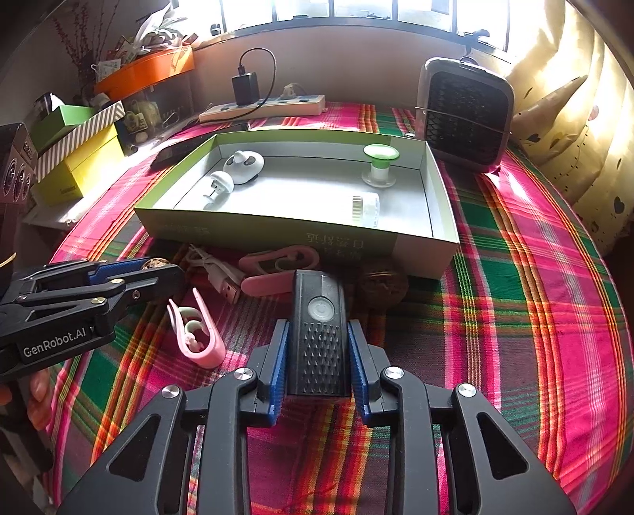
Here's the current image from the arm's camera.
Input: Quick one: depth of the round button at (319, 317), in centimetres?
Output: 11.0 centimetres.
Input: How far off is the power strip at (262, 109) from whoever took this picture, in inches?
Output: 14.8 inches.
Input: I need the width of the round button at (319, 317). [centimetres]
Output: 1.3 centimetres.
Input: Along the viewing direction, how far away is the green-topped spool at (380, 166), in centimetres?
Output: 19.8 centimetres.
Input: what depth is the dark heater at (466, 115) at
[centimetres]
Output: 19.0 centimetres.
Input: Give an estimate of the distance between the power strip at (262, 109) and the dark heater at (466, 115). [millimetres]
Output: 345 millimetres.
